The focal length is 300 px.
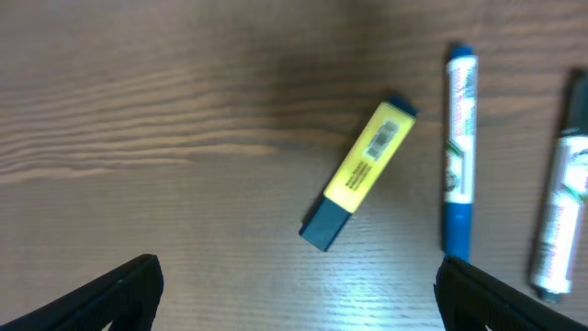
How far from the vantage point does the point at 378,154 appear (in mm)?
202

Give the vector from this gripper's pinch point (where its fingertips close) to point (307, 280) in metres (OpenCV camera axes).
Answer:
(0.009, 0.053, 0.131)

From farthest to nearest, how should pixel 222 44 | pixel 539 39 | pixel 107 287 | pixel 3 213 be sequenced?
pixel 3 213, pixel 222 44, pixel 539 39, pixel 107 287

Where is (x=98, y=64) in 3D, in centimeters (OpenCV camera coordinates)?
(-18.4, -9.4, 27.4)

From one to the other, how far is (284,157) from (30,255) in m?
0.276

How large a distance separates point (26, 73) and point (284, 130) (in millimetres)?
276

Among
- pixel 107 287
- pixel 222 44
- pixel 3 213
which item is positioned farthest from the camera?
pixel 3 213

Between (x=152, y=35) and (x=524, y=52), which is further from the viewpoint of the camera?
(x=152, y=35)

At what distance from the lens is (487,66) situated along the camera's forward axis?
0.655 ft

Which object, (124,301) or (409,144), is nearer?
(124,301)

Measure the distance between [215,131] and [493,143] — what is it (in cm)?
20.5

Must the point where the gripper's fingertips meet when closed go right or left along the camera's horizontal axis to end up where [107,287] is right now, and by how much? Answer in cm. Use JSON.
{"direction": "left", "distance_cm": 4.5}

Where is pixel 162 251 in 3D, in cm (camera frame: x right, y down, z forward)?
(-11.6, 7.4, 25.6)

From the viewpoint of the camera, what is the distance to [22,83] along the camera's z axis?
29.6cm

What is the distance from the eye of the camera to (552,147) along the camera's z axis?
0.191m

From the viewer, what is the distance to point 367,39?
0.218 meters

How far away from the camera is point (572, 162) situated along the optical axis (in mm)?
175

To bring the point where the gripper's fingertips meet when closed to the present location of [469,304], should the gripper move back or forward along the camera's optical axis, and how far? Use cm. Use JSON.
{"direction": "back", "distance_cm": 1.8}

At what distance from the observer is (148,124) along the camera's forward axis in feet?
0.856

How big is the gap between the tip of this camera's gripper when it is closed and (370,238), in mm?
134

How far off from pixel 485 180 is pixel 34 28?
424 millimetres

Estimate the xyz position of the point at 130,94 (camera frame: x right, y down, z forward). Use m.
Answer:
(-0.148, -0.064, 0.266)

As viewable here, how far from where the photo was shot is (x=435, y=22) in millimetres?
208

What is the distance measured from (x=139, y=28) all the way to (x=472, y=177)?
29.6 centimetres

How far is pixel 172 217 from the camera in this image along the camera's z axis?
10.00 inches

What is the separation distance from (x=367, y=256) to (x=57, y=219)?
28.9 centimetres

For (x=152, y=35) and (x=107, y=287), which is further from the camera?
(x=152, y=35)
